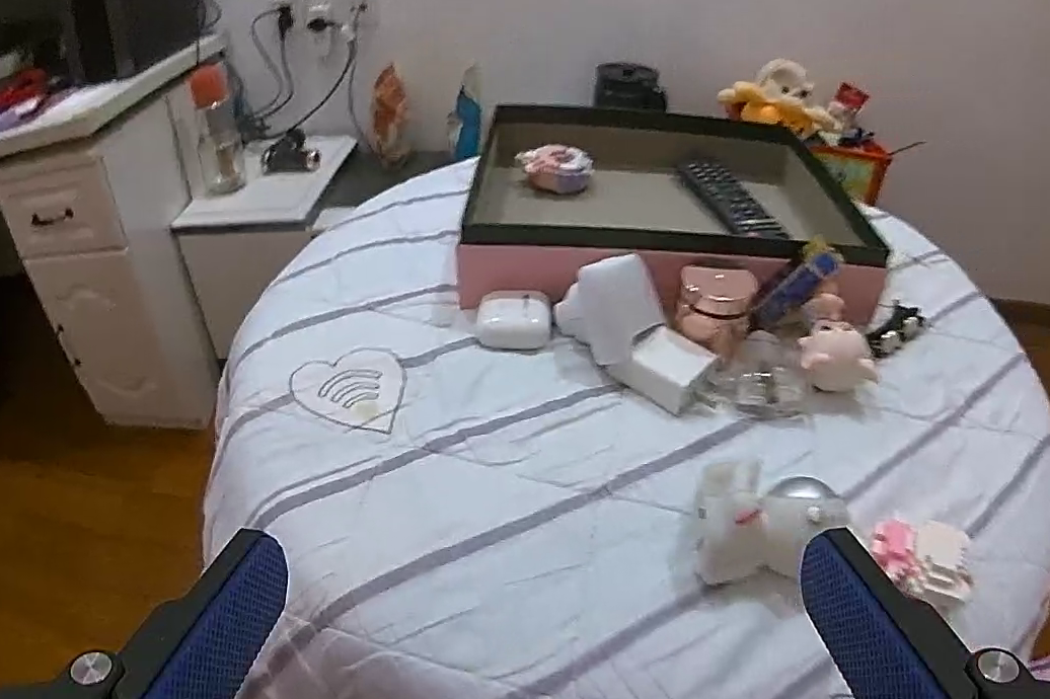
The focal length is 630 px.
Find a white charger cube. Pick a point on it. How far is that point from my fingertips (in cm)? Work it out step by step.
Where the fingertips would meet: at (536, 516), depth ≈ 13.1 cm
White charger cube: at (671, 368), depth ≈ 32.9 cm
Ahead = object depth − fingertip depth = 32.9 − 13.1 = 19.8 cm
Right of the fingertips ≈ 7.2 cm
Down from the fingertips ≈ -2.7 cm
Distance = √(ahead² + right² + down²) = √(19.8² + 7.2² + (-2.7)²) = 21.2 cm
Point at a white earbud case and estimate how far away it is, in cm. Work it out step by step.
Pixel: (514, 322)
Opposite edges: (474, 320), (552, 322)
Size in pixels = √((552 − 474)² + (322 − 320)²) = 78 px
Physical size ≈ 4.5 cm
Depth = focal length × physical size / size in pixels = 630 × 4.5 / 78 = 36.3 cm
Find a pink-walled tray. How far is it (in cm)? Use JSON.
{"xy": [554, 282], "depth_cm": 38.1}
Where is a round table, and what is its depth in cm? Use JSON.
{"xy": [514, 499], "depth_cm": 28.1}
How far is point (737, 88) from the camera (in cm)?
108.0
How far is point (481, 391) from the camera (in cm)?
33.4
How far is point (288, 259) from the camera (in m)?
1.128
